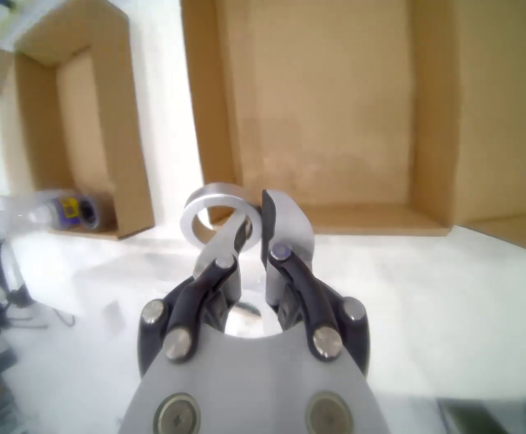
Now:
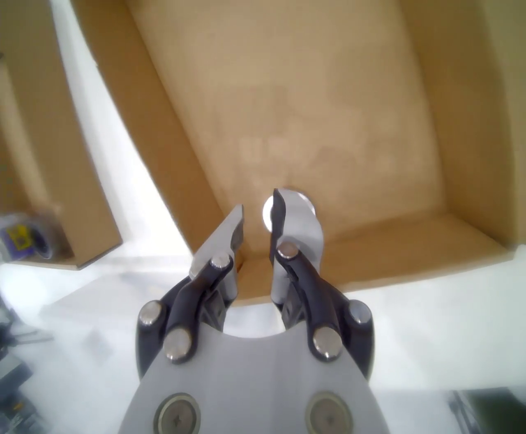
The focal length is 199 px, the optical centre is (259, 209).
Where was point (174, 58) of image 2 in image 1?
[227, 81]
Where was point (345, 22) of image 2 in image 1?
[360, 68]
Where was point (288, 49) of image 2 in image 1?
[315, 83]
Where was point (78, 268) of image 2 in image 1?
[118, 239]
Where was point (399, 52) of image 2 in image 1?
[399, 92]
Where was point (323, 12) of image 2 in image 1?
[344, 59]
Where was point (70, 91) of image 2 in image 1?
[135, 95]
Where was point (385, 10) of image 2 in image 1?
[391, 61]
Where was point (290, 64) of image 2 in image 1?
[315, 94]
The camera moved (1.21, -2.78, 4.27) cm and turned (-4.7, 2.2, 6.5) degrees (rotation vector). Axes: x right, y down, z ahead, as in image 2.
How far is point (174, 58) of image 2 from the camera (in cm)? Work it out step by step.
Same point in image 1: (227, 81)
Lens distortion: too large to triangulate
Depth by eye ≈ 17.5 cm
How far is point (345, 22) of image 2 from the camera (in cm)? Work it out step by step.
Same point in image 1: (360, 68)
Lens distortion: too large to triangulate
Depth by eye ≈ 13.6 cm
